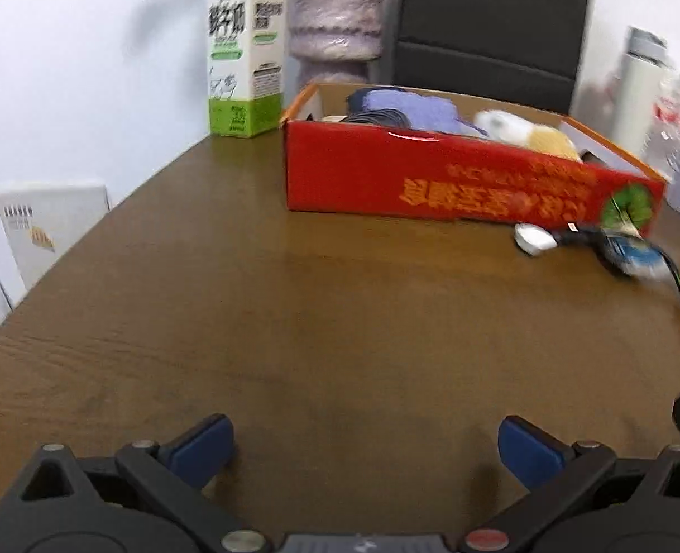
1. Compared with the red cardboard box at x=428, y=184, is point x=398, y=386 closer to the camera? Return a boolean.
True
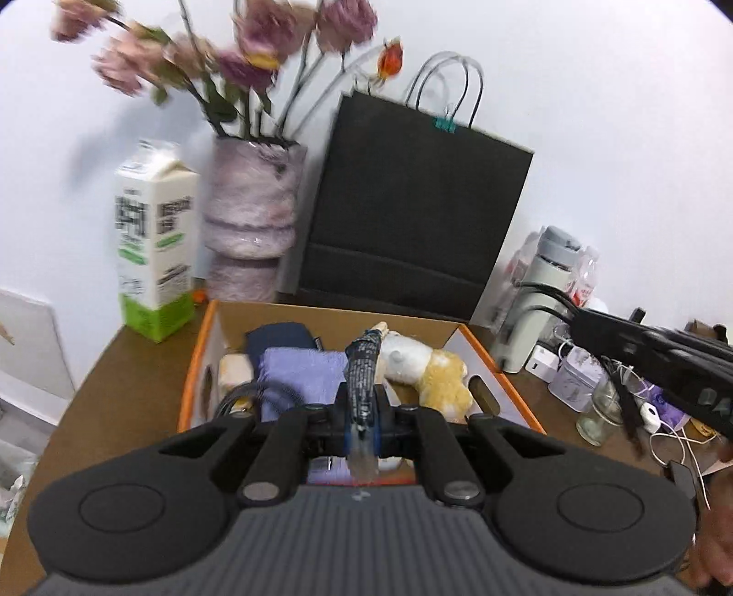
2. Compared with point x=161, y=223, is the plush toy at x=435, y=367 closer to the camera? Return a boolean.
False
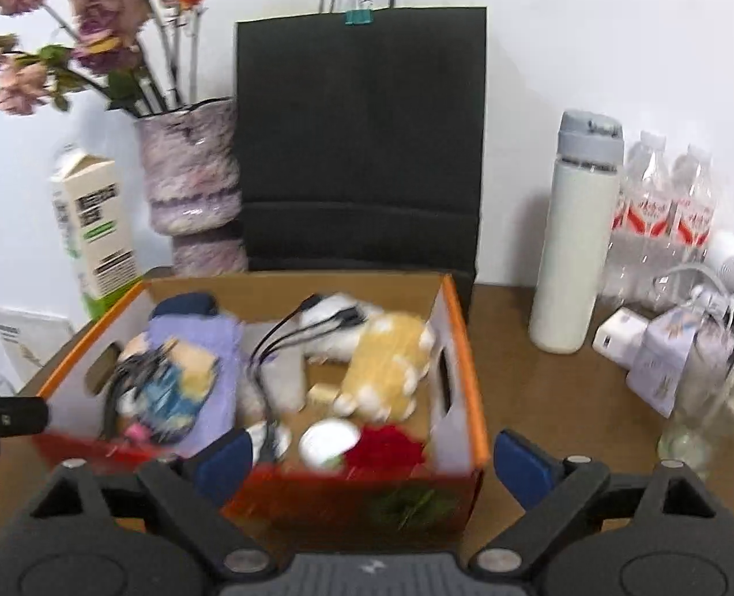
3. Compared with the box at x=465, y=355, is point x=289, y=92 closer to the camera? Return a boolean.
False
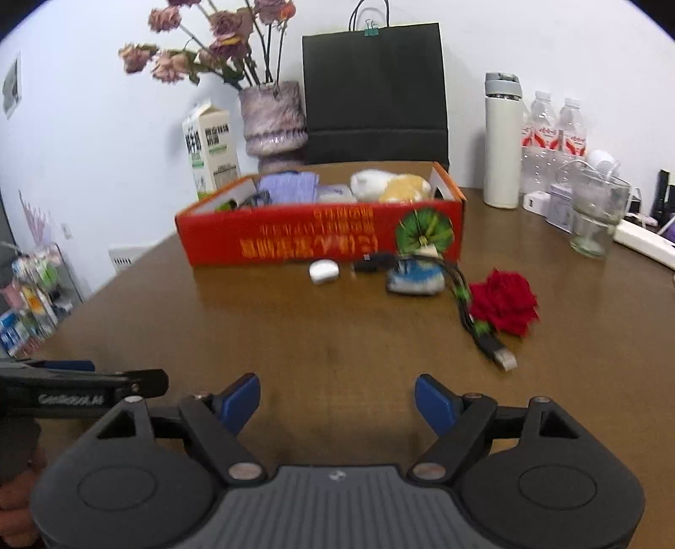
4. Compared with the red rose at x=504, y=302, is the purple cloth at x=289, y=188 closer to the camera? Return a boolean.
False
